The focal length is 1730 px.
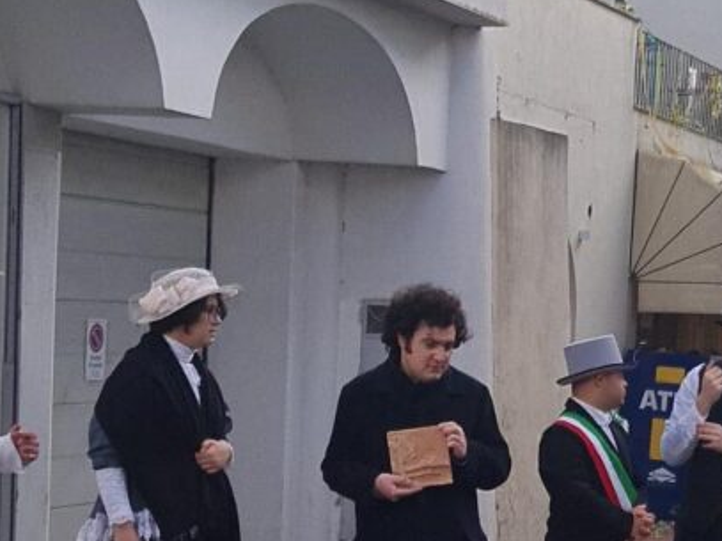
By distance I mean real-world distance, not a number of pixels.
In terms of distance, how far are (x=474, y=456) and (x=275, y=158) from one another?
4.41m

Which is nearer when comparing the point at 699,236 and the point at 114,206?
the point at 114,206

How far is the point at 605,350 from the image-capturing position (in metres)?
6.48

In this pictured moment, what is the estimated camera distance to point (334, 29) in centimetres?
965

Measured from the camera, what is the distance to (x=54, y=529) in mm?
9226

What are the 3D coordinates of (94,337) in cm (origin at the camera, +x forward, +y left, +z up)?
(949, 144, -36)

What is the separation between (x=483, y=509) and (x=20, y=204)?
3.78m

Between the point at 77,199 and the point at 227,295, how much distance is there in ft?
10.3

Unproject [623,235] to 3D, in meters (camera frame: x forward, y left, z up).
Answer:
(14.72, -2.25, 0.30)

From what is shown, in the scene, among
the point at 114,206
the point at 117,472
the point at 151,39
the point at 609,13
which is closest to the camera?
the point at 117,472

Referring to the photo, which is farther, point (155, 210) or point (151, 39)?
point (155, 210)

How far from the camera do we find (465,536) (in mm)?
6369

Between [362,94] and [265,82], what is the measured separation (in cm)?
58

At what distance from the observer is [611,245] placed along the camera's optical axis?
14441 mm

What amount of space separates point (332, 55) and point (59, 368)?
2383mm

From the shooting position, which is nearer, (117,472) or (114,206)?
(117,472)

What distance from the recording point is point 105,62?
25.3ft

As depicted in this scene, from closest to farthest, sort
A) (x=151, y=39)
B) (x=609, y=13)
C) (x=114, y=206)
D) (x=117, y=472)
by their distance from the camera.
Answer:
(x=117, y=472)
(x=151, y=39)
(x=114, y=206)
(x=609, y=13)

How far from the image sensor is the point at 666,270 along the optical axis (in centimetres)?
1475

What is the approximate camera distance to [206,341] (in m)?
6.28

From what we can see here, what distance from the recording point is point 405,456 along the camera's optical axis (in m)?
6.25

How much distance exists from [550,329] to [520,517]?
1.33 m

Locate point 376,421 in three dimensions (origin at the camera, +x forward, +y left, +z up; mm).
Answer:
(6369, -59, -553)
